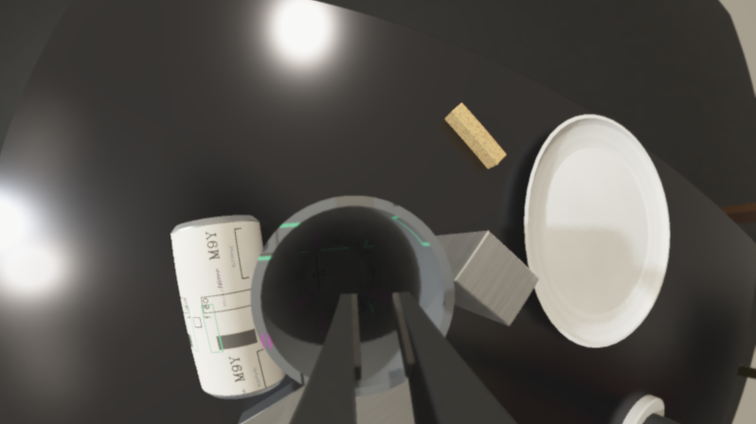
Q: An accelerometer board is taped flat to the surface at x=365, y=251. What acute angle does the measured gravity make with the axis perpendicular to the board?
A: Approx. 75°.
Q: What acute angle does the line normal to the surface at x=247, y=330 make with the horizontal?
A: Approx. 57°.
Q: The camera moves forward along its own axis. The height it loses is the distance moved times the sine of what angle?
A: Approx. 78°.
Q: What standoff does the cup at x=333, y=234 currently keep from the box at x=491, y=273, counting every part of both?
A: Approx. 0.012 meters.
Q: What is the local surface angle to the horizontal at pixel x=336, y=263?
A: Approx. 0°.
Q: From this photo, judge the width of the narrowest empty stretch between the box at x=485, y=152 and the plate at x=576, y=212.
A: Approx. 0.030 meters.
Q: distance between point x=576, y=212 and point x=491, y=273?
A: Approx. 0.198 meters.
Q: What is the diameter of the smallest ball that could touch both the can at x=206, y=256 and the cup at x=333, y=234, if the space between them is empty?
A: Approx. 0.013 meters.
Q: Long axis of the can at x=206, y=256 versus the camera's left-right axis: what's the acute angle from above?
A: Approx. 80°.
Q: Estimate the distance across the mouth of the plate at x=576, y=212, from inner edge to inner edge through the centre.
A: Approx. 0.244 meters.
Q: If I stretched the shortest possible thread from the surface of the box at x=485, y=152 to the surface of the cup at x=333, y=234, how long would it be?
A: Approx. 0.128 meters.
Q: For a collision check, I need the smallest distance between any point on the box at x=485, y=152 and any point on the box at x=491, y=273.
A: Approx. 0.085 meters.
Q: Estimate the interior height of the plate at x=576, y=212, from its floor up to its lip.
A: Approx. 0.015 meters.
